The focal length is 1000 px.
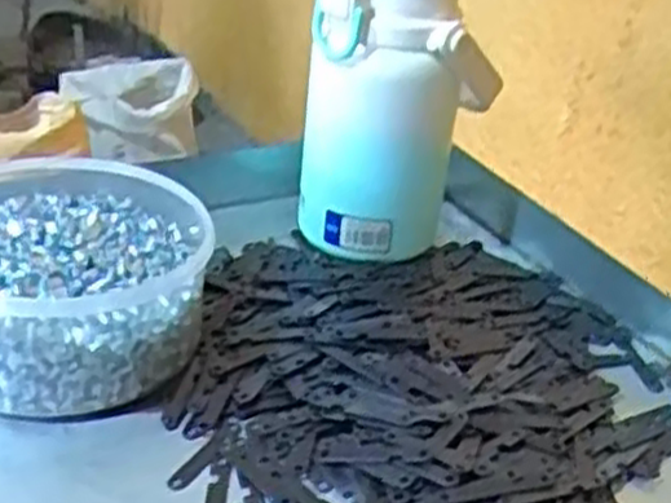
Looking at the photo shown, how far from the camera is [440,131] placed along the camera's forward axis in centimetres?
60.5

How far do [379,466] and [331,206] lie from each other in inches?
8.63

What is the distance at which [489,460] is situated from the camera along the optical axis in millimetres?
447

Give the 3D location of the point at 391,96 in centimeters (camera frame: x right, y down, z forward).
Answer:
(3.2, -8.9, 57.6)

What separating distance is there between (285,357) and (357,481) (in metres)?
0.094

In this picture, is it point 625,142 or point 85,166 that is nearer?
point 85,166

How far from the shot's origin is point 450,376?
50.8 centimetres

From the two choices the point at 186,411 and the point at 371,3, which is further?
the point at 371,3

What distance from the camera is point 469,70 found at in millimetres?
588

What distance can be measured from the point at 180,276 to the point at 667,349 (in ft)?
0.918

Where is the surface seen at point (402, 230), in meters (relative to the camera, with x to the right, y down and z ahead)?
(0.042, -0.013, 0.623)

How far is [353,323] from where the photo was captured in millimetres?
547

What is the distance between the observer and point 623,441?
1.574 feet

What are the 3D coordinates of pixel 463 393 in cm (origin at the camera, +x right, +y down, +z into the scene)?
(6.4, 7.1, 49.5)

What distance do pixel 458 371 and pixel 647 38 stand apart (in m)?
1.166

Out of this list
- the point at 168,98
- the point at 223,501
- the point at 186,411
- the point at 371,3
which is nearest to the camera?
the point at 223,501

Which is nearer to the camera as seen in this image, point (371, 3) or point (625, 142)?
point (371, 3)

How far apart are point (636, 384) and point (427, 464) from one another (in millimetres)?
152

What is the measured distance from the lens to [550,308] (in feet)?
1.942

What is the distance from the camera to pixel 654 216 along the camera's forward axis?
1.553 meters

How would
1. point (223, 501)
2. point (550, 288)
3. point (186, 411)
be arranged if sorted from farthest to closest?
point (550, 288), point (186, 411), point (223, 501)

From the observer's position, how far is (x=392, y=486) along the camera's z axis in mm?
437

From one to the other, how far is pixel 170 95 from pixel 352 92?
72.21 inches
